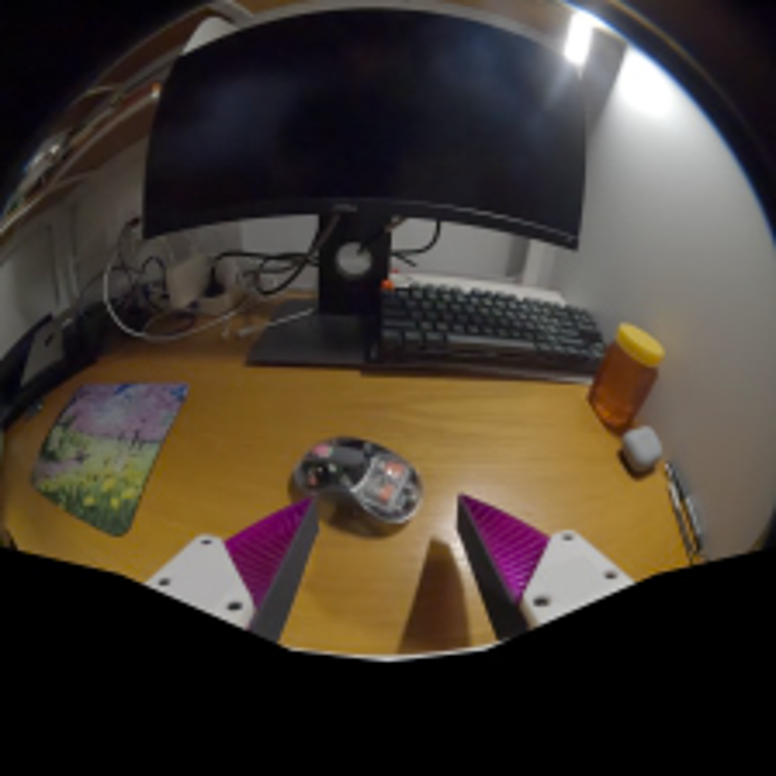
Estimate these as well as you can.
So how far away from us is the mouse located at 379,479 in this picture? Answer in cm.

20.8

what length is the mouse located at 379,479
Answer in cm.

9.5

